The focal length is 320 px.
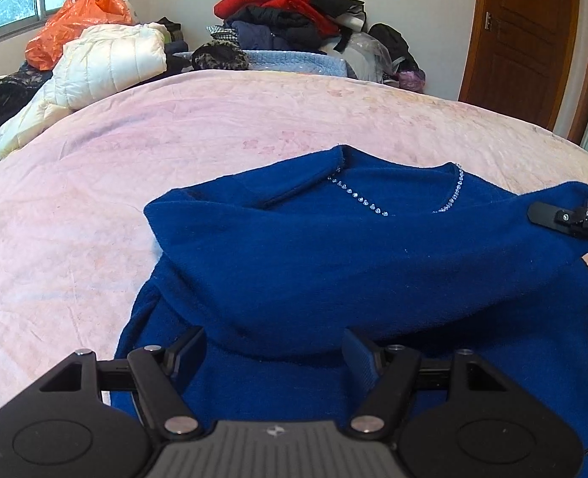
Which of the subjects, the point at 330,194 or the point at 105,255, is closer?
the point at 105,255

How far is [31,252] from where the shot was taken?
215mm

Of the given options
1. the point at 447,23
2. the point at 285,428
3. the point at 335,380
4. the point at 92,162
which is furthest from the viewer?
the point at 447,23

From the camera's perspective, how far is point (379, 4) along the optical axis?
1.742m

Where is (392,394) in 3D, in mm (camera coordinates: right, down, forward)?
(25, 38, 68)

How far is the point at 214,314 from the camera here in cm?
16.6

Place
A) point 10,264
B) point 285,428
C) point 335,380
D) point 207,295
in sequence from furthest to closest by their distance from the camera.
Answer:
point 10,264 → point 207,295 → point 335,380 → point 285,428

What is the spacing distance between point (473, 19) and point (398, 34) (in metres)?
0.635

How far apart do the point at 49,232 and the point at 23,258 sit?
0.124 feet

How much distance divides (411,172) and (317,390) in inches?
10.54

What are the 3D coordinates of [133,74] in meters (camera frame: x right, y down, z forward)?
(-0.354, -0.378, 0.574)

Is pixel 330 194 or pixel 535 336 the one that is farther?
pixel 330 194

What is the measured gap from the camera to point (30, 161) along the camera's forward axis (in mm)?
355

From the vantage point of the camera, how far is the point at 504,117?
62.2 centimetres

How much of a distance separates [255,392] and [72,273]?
177mm

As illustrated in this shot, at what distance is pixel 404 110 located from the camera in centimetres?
53.4

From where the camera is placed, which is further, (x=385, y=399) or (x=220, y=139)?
(x=220, y=139)

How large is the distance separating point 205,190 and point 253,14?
5.431ft

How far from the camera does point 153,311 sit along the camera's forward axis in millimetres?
171

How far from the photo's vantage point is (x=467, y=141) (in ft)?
1.506

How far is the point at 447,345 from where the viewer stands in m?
0.160

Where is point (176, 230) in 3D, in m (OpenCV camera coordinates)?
(-0.080, -0.006, 0.206)

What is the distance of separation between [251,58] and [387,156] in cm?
73.5
